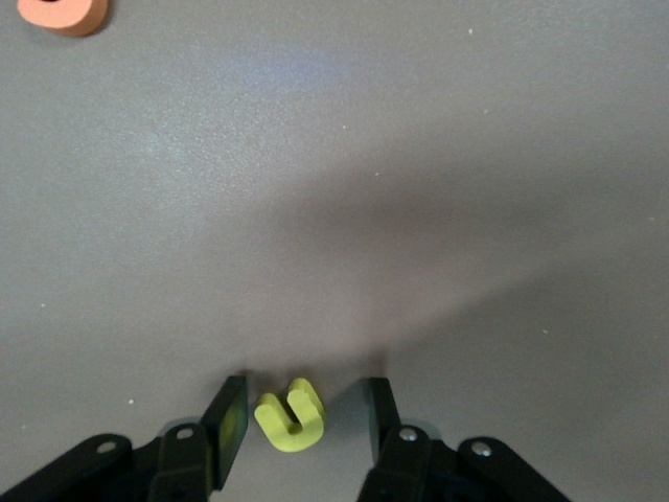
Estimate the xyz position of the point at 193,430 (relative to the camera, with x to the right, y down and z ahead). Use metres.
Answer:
(-0.042, 0.052, 0.117)

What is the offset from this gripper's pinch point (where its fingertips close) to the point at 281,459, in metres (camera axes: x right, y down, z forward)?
(-0.012, 0.025, 0.002)

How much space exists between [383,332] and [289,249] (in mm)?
47

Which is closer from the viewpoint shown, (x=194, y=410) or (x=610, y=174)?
(x=610, y=174)

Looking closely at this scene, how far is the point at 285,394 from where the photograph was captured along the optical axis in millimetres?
159

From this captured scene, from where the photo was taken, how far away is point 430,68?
136 mm

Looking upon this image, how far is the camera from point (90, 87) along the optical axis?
140 mm

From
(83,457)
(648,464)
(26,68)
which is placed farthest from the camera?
(648,464)

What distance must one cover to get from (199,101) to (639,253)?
0.167 m

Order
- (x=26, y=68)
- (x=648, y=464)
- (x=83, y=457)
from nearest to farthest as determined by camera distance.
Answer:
(x=83, y=457)
(x=26, y=68)
(x=648, y=464)

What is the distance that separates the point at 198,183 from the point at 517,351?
0.443ft

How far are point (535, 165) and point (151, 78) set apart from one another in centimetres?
13.7

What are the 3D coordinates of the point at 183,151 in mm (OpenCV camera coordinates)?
(-55, -36, 143)

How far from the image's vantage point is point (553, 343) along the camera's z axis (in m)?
0.153

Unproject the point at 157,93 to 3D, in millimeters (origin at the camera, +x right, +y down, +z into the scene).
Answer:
(-63, -55, 140)

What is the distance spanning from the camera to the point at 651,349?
0.153 m

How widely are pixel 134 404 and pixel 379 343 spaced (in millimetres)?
102

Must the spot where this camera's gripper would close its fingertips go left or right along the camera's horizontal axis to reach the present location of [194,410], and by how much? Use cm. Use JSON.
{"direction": "left", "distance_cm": 4.6}

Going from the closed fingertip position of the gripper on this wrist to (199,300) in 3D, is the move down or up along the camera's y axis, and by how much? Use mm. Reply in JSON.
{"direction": "up", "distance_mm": 42}

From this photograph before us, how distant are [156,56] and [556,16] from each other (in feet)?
0.443

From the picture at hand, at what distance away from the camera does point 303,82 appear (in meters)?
0.138

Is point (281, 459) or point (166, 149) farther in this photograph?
point (281, 459)

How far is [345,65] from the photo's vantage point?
13.7 cm

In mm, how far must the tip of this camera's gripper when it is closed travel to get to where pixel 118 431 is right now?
80

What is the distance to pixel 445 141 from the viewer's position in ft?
0.461

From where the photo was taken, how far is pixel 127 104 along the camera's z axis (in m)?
0.141

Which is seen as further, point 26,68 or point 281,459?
point 281,459
